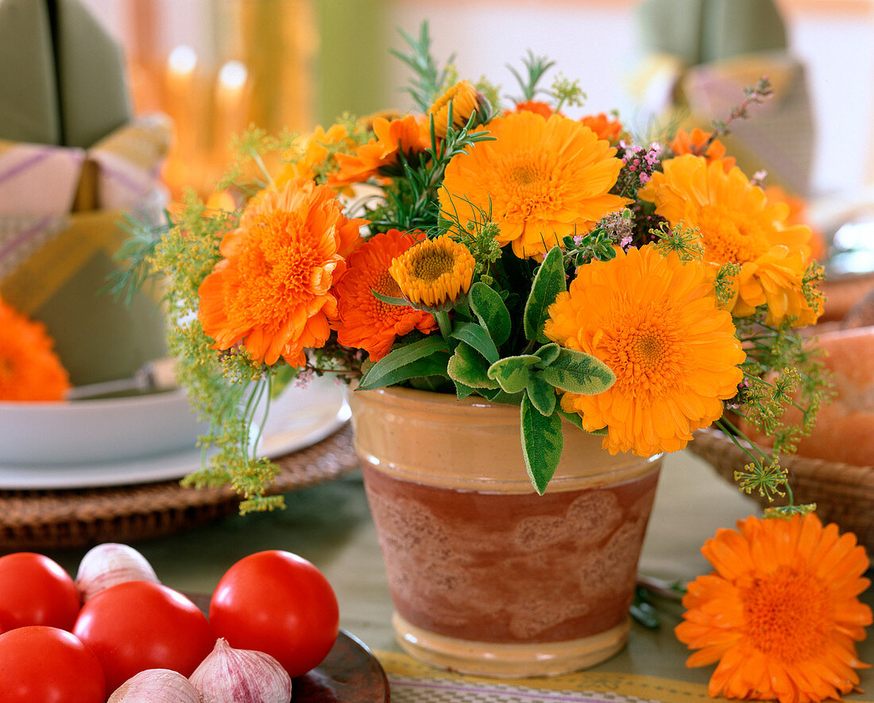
Operator: distance camera the pot base rim @ (508, 651)
Robot: about 598 mm
Operator: Could you tell me whether the terracotta flower pot would fit into a gap 50 mm wide? Yes or no?
Robot: no
Operator: Give the true size of the pot base rim @ (508, 651) along its longest axis.
Robot: about 95 mm
Operator: What is the length of the red tomato @ (145, 630) at its widest or tallest, whichever is longer?
Robot: about 54 mm
Operator: length the bouquet of orange flowers please
Robot: about 276 mm
